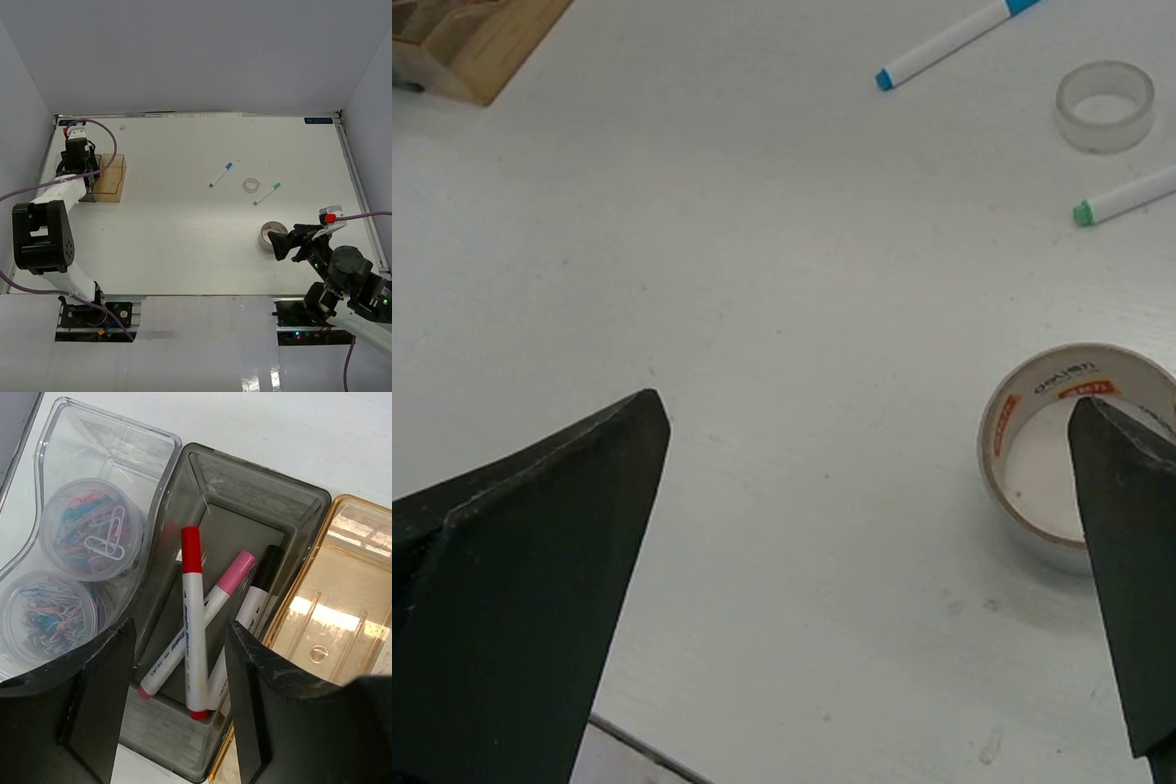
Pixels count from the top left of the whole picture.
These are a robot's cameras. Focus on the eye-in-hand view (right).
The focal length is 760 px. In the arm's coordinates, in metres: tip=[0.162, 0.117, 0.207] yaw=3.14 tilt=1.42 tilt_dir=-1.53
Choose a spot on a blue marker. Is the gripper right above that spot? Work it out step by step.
Blue marker: at (960, 30)
Going straight down, the gripper lands at: (1007, 599)
Gap right in the image ≈ -0.005 m
Gap up in the image ≈ 0.331 m
Image right, in the arm's axes = (cos(yaw), sin(yaw)) = (cos(3.14), sin(3.14)) = (-1.000, 0.002)
Image up, in the arm's axes = (-sin(yaw), cos(yaw)) = (-0.002, -1.000)
Move = gap right * image right + gap up * image up = -0.005 * (-1.000, 0.002) + 0.331 * (-0.002, -1.000) = (0.004, -0.331) m
Target = tip + move = (0.162, 0.117) + (0.004, -0.331) = (0.166, -0.214) m
Length of the move = sqrt(0.004^2 + (-0.331)^2) = 0.331 m
Lined up (within 0.02 m)? 0.331 >= 0.02, so no
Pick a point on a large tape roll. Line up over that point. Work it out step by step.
Large tape roll: at (1091, 363)
Going straight down, the gripper lands at: (1007, 599)
Gap right in the image ≈ 0.046 m
Gap up in the image ≈ 0.086 m
Image right, in the arm's axes = (cos(yaw), sin(yaw)) = (cos(3.14), sin(3.14)) = (-1.000, 0.002)
Image up, in the arm's axes = (-sin(yaw), cos(yaw)) = (-0.002, -1.000)
Move = gap right * image right + gap up * image up = 0.046 * (-1.000, 0.002) + 0.086 * (-0.002, -1.000) = (-0.046, -0.086) m
Target = tip + move = (0.162, 0.117) + (-0.046, -0.086) = (0.116, 0.031) m
Length of the move = sqrt((-0.046)^2 + (-0.086)^2) = 0.098 m
Lined up before moving (within 0.02 m)? 0.098 >= 0.02, so no
